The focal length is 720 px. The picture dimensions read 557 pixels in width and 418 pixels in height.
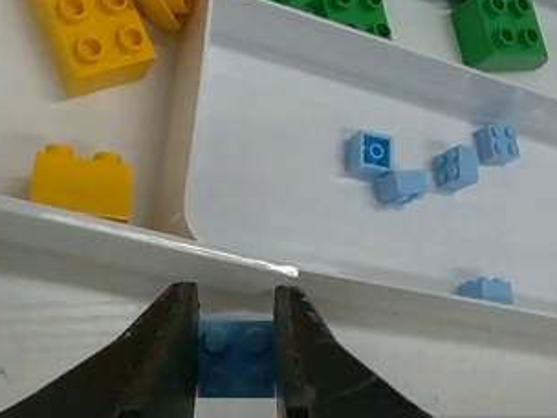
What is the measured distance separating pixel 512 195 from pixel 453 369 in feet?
0.298

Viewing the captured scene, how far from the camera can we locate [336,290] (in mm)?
269

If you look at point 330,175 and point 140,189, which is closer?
point 140,189

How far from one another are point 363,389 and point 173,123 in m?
0.200

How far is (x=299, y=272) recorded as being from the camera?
24.2 cm

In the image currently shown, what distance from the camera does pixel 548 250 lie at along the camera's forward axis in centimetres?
34.3

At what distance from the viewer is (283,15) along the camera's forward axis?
279 mm

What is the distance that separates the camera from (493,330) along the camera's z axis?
0.321m

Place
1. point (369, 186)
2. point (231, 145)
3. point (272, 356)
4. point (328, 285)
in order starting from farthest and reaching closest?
point (369, 186)
point (231, 145)
point (328, 285)
point (272, 356)

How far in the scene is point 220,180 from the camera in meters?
0.283

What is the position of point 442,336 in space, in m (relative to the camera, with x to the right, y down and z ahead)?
(0.071, 0.055, 0.309)

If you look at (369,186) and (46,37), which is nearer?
(46,37)

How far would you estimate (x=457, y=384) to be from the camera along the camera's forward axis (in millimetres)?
306

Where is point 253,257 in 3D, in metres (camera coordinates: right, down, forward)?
(-0.008, 0.016, 0.235)

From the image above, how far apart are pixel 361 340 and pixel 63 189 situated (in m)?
0.136

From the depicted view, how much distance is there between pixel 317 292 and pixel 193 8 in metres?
0.118

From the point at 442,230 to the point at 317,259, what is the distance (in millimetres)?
65

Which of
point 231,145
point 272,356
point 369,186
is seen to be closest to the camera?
point 272,356

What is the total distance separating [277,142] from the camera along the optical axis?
297mm

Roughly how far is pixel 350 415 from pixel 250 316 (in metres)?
0.197

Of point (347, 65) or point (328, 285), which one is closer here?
point (328, 285)

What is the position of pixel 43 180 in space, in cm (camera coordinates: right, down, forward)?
(-7.4, -0.9, 22.4)

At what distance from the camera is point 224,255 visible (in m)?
0.231
